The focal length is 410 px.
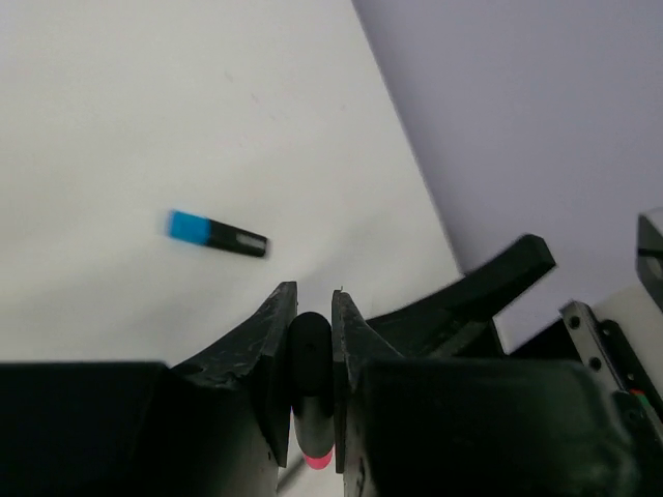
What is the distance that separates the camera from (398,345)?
0.709 feet

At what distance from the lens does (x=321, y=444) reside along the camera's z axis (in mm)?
124

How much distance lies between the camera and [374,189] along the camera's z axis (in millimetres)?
584

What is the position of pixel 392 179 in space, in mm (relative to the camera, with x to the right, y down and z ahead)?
(92, -110, 617)

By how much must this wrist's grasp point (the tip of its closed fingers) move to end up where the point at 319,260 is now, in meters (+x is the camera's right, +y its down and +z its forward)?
(-0.008, -0.007, 0.342)

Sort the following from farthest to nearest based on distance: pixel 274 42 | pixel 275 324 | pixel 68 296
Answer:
pixel 274 42, pixel 68 296, pixel 275 324

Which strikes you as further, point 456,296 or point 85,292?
point 85,292

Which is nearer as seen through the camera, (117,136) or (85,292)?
(85,292)

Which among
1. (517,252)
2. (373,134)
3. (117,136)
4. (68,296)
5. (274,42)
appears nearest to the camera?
(517,252)

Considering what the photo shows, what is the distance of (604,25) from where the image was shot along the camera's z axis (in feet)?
1.598

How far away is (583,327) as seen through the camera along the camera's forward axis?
0.565ft

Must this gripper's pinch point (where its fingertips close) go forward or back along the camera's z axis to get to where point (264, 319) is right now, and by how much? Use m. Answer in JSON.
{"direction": "back", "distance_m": 0.042}

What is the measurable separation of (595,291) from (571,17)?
1.283ft

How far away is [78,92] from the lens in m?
0.341

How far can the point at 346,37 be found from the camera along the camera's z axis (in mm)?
601

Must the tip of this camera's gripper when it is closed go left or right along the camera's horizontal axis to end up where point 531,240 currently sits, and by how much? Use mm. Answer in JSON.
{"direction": "right", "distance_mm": 101}

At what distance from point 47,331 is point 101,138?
165mm

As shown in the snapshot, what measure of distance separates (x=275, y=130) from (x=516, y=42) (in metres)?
0.356

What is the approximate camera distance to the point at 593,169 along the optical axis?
0.557 meters

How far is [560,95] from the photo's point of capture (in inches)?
21.39

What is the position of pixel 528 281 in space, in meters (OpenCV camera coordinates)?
(0.093, 0.014, 0.190)

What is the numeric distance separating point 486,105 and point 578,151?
0.145 metres

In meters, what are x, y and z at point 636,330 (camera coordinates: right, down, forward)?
(0.117, 0.030, 0.154)

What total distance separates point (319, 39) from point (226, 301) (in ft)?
1.270

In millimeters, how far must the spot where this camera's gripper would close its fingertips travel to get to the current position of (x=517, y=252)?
107

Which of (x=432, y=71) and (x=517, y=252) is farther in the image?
(x=432, y=71)

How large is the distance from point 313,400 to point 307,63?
0.518 metres
